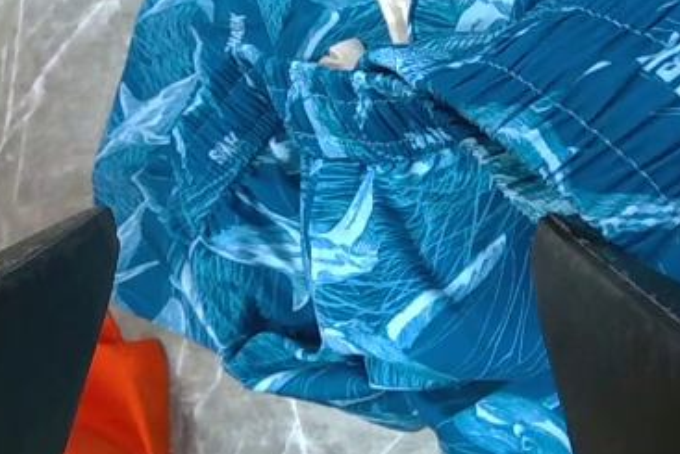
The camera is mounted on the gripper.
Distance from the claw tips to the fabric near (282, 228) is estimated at 7.3 inches.
